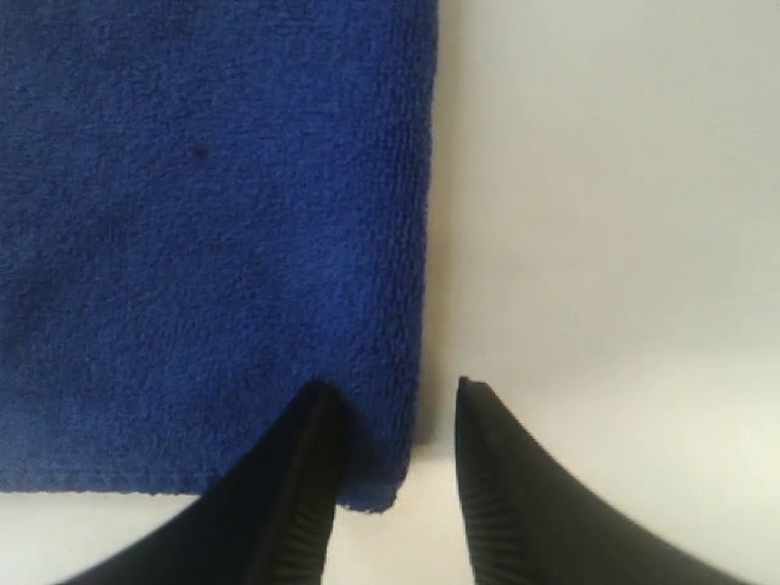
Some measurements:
Q: Quick one: lateral offset from the jaws to the blue towel at (215, 159) (cm)?
A: left: 3.7 centimetres
Q: how far do the fingers have to go forward to get to the blue towel at (215, 159)
Use cm.
A: approximately 2.4 centimetres
